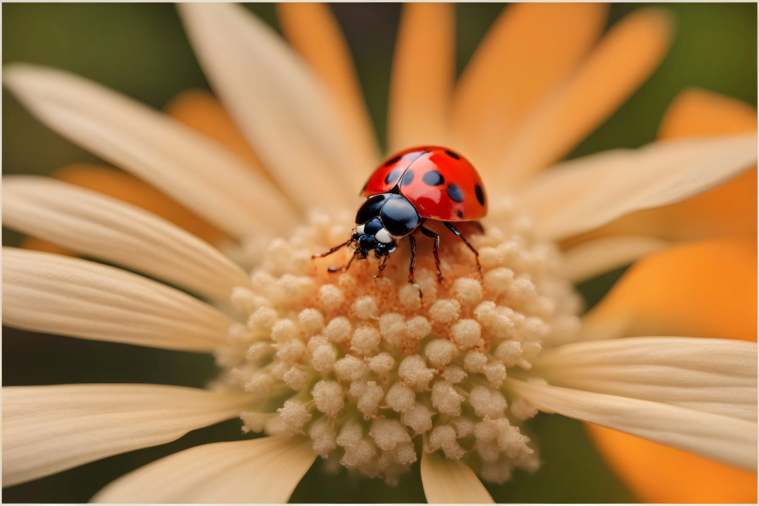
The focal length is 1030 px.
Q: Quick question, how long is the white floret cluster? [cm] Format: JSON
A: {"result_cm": 1.6}
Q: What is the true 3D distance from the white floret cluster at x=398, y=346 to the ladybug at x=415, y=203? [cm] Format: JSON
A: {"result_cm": 0.6}
